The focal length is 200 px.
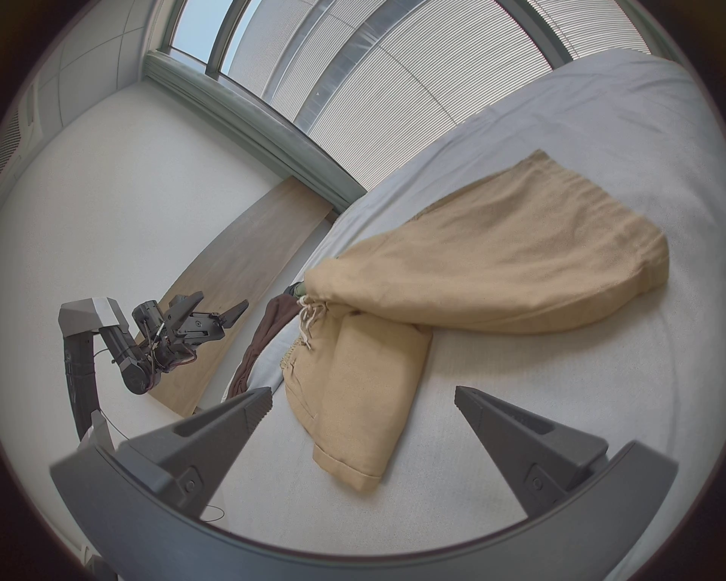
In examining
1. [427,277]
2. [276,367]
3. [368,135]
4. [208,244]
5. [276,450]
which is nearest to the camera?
[427,277]

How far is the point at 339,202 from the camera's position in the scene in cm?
129.1

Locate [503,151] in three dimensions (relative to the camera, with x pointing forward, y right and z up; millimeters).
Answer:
(237, 233, 232)

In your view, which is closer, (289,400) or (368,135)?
(289,400)

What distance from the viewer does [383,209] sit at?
0.54 metres

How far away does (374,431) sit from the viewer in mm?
115

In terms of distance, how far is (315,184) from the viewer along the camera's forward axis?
1.21 meters

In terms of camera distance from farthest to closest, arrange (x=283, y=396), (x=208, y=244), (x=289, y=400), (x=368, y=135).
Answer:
(x=368, y=135)
(x=208, y=244)
(x=283, y=396)
(x=289, y=400)

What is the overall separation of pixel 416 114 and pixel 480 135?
0.71 m

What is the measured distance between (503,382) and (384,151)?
1.29 m

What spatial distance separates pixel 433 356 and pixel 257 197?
1.40 meters

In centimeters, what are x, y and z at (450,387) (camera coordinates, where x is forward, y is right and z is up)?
(12.0, 6.0, -6.7)

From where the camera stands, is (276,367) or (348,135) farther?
(348,135)

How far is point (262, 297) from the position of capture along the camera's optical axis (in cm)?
93.9

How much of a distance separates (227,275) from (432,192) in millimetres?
956

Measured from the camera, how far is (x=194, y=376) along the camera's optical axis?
0.64 metres

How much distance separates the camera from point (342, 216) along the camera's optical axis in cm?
117.6

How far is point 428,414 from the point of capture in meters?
0.12

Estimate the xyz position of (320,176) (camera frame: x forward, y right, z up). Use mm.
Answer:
(1152, -282, 746)

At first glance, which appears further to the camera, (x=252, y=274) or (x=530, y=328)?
(x=252, y=274)

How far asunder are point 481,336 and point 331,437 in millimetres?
134

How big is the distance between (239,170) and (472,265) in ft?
5.06

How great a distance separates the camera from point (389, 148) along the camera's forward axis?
1.00m
